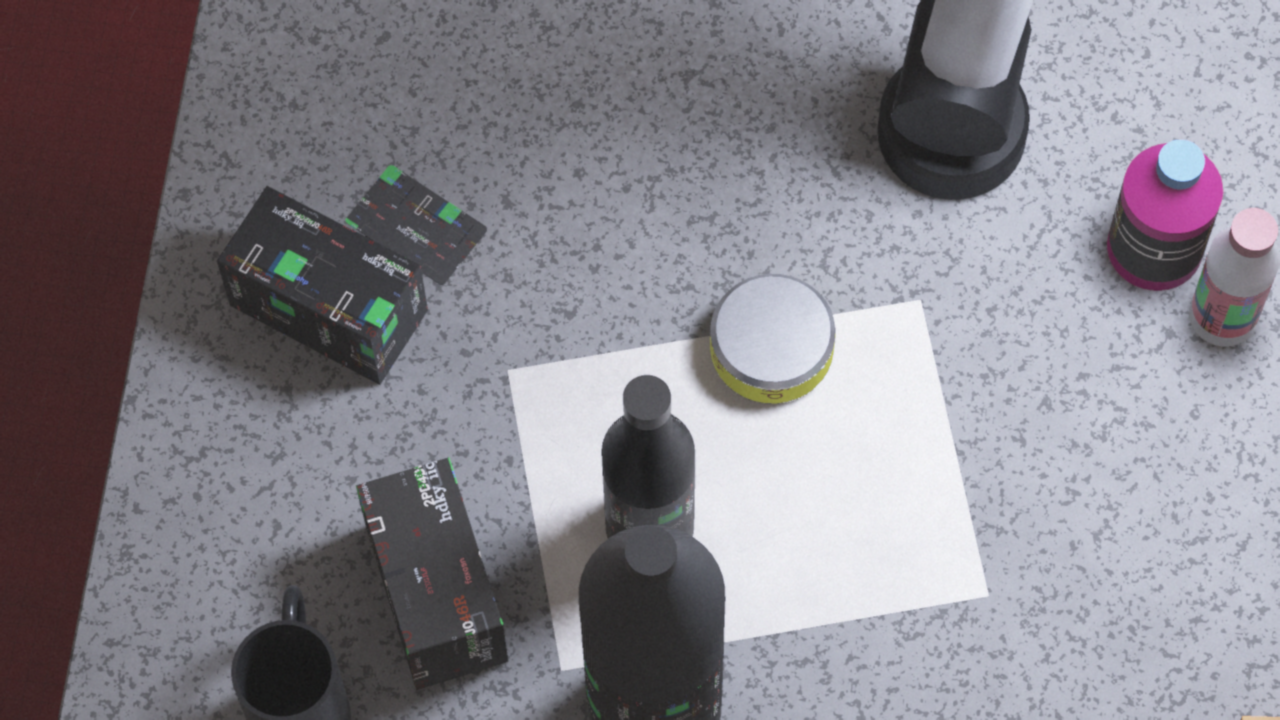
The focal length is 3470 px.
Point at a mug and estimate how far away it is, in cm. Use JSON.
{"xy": [289, 670], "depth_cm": 228.5}
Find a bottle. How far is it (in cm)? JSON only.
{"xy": [1236, 279], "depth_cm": 228.2}
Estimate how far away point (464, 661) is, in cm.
226.5
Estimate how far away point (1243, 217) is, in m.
2.258
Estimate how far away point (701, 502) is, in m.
2.337
